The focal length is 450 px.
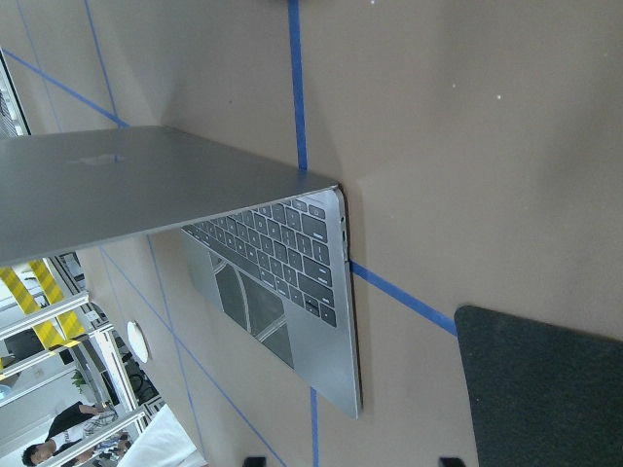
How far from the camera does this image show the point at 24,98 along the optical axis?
1136 mm

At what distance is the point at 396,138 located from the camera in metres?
0.245

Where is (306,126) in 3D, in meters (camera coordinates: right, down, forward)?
(-0.004, -0.071, 0.302)

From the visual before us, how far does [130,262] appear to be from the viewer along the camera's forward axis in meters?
0.873

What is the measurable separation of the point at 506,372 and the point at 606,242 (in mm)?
98

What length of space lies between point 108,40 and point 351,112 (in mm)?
403

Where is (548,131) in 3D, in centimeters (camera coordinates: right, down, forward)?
(9.6, -4.1, 18.2)

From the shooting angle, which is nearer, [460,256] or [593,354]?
[593,354]

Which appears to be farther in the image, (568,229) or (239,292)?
(239,292)

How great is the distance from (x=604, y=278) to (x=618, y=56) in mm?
88

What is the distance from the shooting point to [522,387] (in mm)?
239

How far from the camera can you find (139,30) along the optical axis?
451 millimetres

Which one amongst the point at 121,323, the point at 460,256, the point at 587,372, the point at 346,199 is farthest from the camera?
the point at 121,323

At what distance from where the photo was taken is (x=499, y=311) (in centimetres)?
23.4

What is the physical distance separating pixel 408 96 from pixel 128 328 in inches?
41.20

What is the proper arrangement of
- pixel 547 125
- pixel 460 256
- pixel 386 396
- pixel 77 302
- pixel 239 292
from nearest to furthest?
1. pixel 547 125
2. pixel 460 256
3. pixel 386 396
4. pixel 239 292
5. pixel 77 302

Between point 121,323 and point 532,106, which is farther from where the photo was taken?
point 121,323

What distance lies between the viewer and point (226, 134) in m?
0.392

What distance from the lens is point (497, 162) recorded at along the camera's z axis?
8.04 inches

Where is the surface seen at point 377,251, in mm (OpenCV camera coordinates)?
(43, 13, 292)

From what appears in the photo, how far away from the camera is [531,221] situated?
20.2 centimetres

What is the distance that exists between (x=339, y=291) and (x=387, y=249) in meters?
0.062

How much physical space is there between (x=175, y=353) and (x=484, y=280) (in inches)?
29.33
